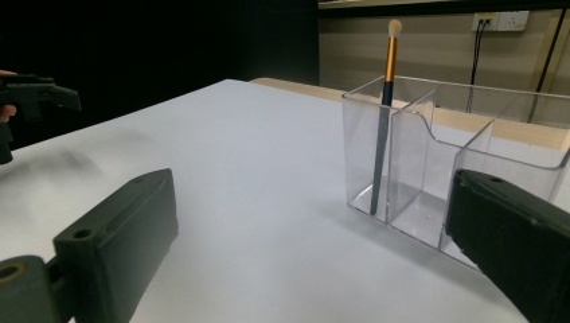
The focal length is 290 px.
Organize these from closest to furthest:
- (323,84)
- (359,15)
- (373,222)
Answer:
(373,222), (359,15), (323,84)

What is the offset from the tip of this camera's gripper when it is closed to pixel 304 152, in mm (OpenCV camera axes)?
(15, -16, 237)

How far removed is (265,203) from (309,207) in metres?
0.043

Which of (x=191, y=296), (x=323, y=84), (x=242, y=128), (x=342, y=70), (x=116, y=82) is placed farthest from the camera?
(x=323, y=84)

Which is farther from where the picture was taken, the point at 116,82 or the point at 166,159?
the point at 116,82

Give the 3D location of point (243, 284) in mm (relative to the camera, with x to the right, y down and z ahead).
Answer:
(-28, 85, 200)

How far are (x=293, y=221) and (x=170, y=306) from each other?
4.36 inches

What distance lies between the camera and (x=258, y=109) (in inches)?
19.58

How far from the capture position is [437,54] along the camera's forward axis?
1.349m

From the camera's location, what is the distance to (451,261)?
19.4 cm

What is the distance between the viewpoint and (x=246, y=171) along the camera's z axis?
32.9 centimetres

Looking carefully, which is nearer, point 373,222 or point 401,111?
point 401,111

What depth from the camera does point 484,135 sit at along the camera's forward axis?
0.184 meters

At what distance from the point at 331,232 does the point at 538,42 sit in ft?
4.439

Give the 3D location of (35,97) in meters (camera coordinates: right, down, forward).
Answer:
(-0.310, -0.079, 0.361)

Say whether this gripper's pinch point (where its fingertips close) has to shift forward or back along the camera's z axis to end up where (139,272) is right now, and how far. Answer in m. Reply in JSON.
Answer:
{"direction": "back", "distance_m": 0.046}

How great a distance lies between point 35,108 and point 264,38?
0.999 meters

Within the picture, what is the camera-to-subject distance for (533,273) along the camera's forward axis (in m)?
0.066

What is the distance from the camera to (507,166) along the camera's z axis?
0.479 feet

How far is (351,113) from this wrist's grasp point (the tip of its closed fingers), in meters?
0.112

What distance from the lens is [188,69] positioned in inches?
42.21

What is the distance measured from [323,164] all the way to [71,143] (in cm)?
42.6

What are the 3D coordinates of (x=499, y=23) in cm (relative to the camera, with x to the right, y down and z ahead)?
(83.2, -53.2, 112.2)

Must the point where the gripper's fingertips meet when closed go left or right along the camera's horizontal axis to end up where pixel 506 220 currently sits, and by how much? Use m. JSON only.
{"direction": "right", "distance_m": 0.045}

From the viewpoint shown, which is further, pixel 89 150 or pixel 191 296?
pixel 89 150

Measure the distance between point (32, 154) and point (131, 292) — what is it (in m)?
0.543

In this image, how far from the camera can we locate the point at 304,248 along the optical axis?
221 millimetres
